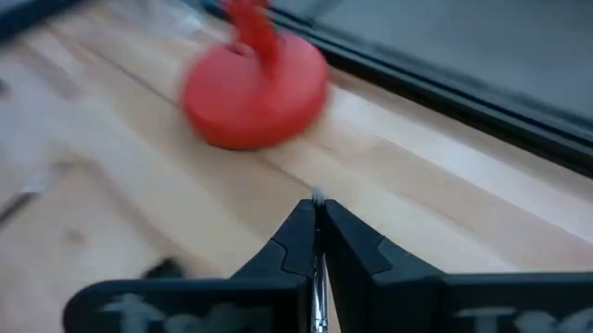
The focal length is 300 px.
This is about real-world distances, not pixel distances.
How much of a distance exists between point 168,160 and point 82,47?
26.2 centimetres

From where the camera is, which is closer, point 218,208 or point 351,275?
point 351,275

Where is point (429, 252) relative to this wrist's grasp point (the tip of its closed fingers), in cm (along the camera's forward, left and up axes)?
(9.1, -7.9, -4.1)

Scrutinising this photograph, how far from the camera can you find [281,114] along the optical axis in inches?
9.93

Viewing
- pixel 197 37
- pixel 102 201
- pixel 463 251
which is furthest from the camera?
pixel 197 37

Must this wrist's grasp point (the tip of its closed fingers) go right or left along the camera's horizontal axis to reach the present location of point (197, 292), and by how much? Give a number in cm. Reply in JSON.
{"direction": "left", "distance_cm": 2.2}

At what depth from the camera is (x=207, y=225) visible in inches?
9.05

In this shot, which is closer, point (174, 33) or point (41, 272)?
point (41, 272)

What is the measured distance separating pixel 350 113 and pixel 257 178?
0.347 feet

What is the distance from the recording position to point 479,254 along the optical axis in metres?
0.20

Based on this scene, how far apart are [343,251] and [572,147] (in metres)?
0.24

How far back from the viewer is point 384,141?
0.843 ft

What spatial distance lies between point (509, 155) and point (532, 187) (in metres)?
0.03

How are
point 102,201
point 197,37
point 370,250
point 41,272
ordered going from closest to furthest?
point 370,250 → point 41,272 → point 102,201 → point 197,37

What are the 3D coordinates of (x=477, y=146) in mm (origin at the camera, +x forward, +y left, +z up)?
(243, -149, 14)

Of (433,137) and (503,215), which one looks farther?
(433,137)

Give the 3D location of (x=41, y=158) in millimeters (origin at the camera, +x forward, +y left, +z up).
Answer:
(289, 245, 5)

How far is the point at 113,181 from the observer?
263mm

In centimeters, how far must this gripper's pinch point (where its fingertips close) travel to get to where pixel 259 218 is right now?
12.7

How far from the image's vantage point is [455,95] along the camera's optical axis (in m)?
0.26

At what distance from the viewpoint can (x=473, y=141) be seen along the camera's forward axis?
0.25 metres

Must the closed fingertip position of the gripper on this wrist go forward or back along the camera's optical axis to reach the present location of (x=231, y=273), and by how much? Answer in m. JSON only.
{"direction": "forward", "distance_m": 0.098}

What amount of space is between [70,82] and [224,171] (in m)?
0.25

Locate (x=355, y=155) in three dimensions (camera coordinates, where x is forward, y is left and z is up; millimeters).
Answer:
(252, -51, 6)

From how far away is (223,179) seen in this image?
0.827 feet

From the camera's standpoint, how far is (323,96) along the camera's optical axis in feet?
0.91

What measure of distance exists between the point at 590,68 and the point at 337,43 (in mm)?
234
